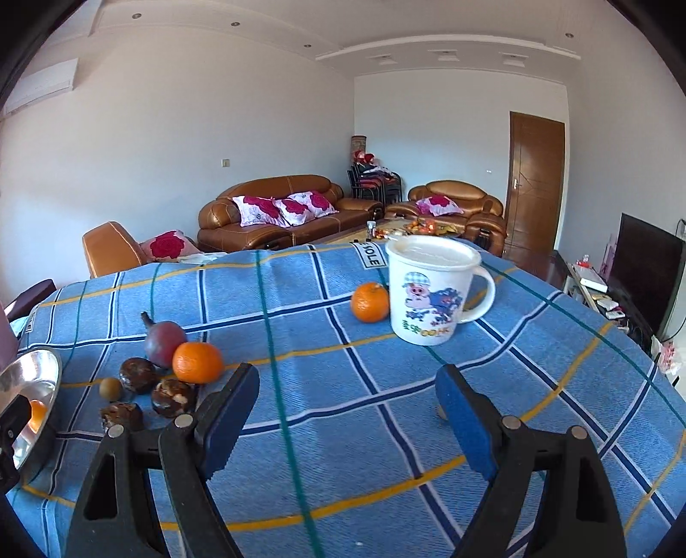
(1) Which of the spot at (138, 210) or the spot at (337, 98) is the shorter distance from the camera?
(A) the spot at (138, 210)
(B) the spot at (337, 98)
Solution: A
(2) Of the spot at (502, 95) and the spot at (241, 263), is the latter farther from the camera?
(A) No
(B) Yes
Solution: A
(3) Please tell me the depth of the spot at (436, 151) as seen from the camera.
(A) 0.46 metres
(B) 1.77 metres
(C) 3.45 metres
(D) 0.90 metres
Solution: C
